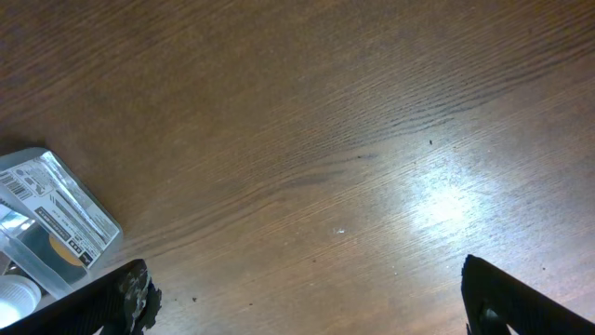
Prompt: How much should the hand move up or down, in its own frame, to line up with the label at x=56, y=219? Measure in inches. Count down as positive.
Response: 2.3

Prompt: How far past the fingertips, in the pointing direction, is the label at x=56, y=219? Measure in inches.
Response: 4.5

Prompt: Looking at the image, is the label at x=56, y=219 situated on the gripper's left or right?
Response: left

